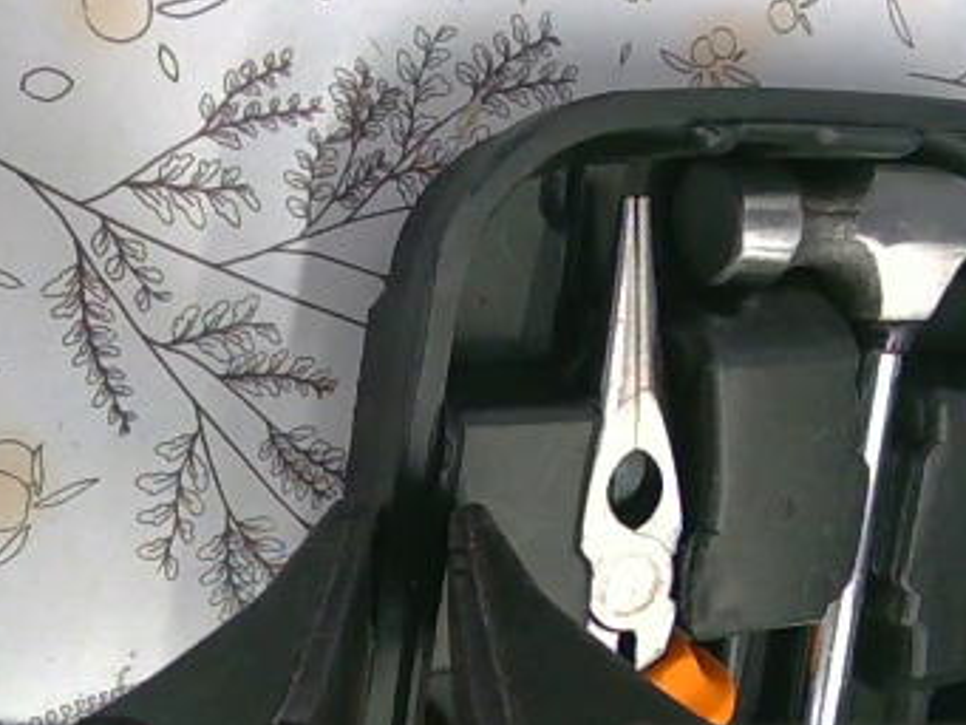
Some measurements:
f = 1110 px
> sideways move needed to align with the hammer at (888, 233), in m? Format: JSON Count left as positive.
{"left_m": -0.074}
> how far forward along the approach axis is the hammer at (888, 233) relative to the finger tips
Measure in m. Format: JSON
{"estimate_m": 0.046}
